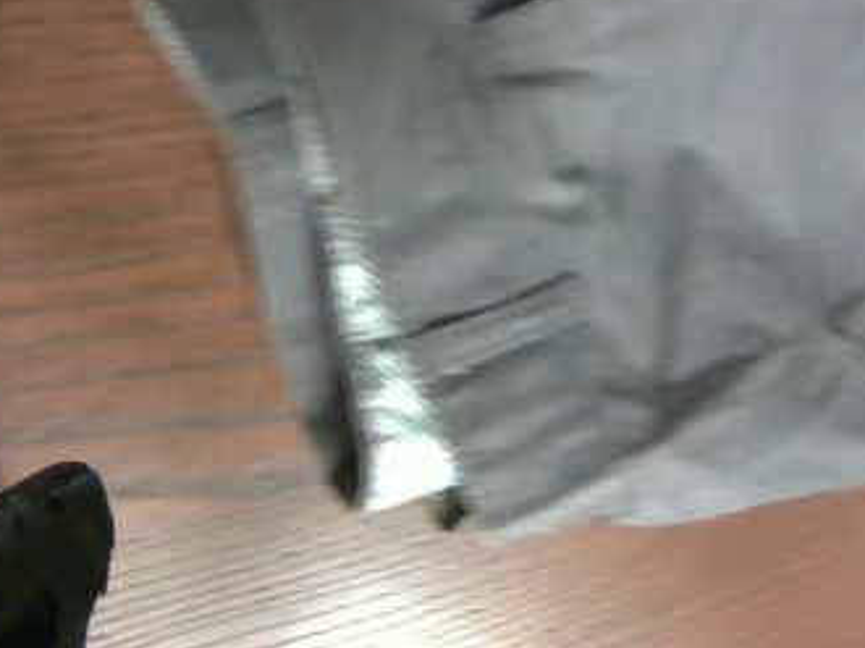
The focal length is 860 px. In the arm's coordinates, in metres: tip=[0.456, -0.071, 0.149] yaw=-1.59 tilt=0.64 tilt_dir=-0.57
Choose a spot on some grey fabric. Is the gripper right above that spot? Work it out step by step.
Grey fabric: at (806, 74)
Where the gripper would land: (308, 362)
Gap right in the image ≈ 0.168 m
Gap up in the image ≈ 0.096 m
Image right, in the arm's axes = (cos(yaw), sin(yaw)) = (cos(-1.59), sin(-1.59)) = (-0.019, -1.000)
Image up, in the arm's axes = (-sin(yaw), cos(yaw)) = (1.000, -0.019)
Move = gap right × image right + gap up × image up = 0.168 × (-0.019, -1.000) + 0.096 × (1.000, -0.019) = (0.093, -0.170) m
Goal = tip + move = (0.456, -0.071) + (0.093, -0.170) = (0.549, -0.241) m
Distance to move = √(0.093² + (-0.170)²) = 0.194 m
Lined up (within 0.02 m)? 0.194 ≥ 0.02, so no
